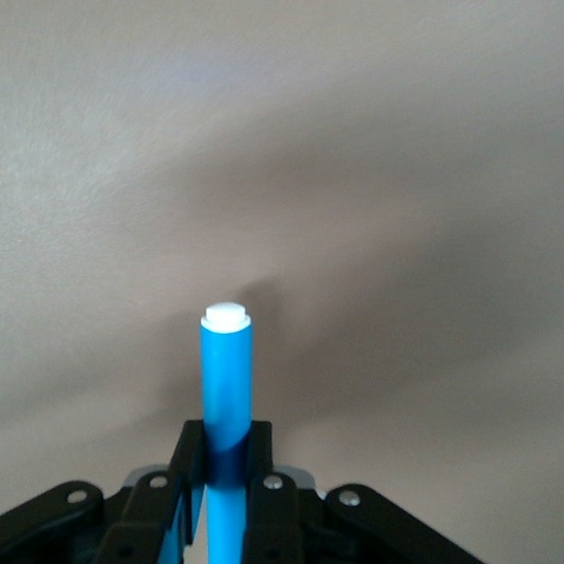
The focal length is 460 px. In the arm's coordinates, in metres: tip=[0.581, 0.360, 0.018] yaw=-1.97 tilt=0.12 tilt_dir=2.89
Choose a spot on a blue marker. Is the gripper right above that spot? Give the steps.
Blue marker: pixel (226, 387)
Going straight down, the gripper lands at: (230, 449)
Gap right in the image ≈ 0.000 m
Gap up in the image ≈ 0.034 m
Image right, in the arm's axes = (cos(yaw), sin(yaw)) = (cos(-1.97), sin(-1.97)) = (-0.389, -0.921)
Image up, in the arm's axes = (-sin(yaw), cos(yaw)) = (0.921, -0.389)
Move = gap right × image right + gap up × image up = 0.000 × (-0.389, -0.921) + 0.034 × (0.921, -0.389) = (0.031, -0.013) m
New position = tip + move = (0.581, 0.360) + (0.031, -0.013) = (0.612, 0.347) m
Length of the move = √(0.031² + (-0.013)²) = 0.034 m
Lined up (within 0.02 m)? 0.034 ≥ 0.02, so no
